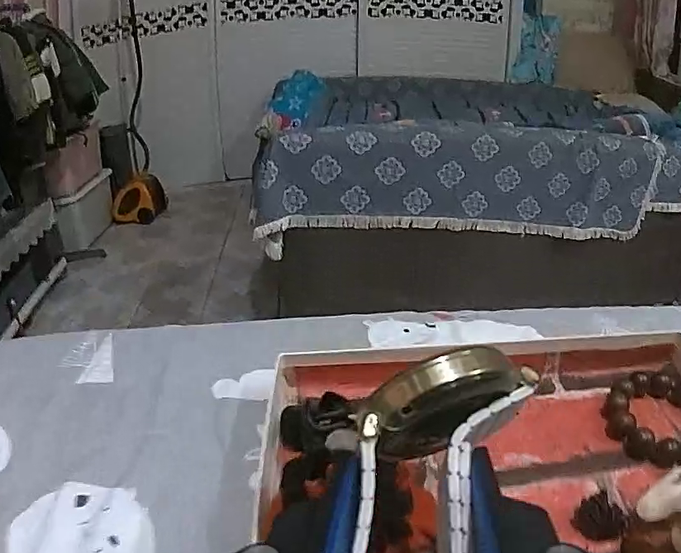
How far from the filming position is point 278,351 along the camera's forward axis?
417 millimetres

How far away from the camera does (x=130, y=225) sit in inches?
113.01

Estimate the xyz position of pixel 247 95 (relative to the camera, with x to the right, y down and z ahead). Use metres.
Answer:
(-0.632, -1.193, 3.180)

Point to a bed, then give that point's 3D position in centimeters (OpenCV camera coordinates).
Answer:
(474, 184), at (38.7, -27.4, 144.3)

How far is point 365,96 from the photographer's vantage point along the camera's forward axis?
2899 mm

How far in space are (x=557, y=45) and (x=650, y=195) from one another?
6.979ft

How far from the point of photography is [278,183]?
55.05 inches

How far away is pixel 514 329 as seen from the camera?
16.80 inches

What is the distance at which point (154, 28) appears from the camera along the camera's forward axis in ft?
9.557

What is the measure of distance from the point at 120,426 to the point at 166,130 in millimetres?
3247

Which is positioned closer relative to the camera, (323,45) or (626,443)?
(626,443)

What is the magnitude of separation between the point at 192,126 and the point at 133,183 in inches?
24.49

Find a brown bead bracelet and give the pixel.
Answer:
(656, 420)

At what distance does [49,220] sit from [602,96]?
3.324 m

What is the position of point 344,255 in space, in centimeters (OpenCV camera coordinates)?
(1.0, -6.4, 151.3)

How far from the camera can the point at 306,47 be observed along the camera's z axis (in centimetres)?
307.3

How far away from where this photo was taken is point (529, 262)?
5.133 feet

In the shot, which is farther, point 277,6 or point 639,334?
point 277,6

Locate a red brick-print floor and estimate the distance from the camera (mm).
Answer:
(573,428), 312 mm

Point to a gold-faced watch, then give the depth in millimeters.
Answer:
(450,395), 113 millimeters

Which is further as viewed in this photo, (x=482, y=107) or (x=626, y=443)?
(x=482, y=107)
